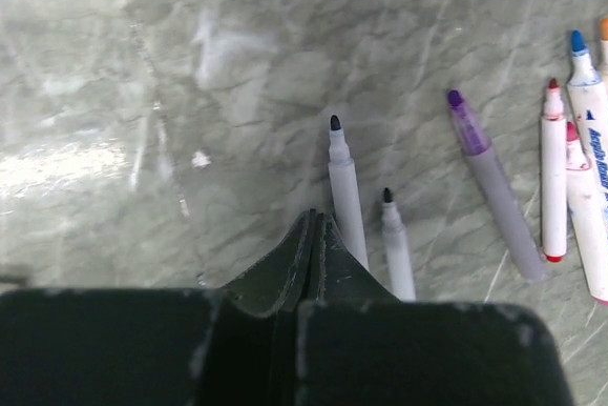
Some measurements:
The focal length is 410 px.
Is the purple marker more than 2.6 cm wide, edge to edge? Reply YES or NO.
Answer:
NO
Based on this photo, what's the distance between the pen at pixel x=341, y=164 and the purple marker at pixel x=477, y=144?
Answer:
My estimate is 5.1 cm.
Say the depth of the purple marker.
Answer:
Maybe 15.0 cm.
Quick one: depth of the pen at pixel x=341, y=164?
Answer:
Looks like 14.2 cm.
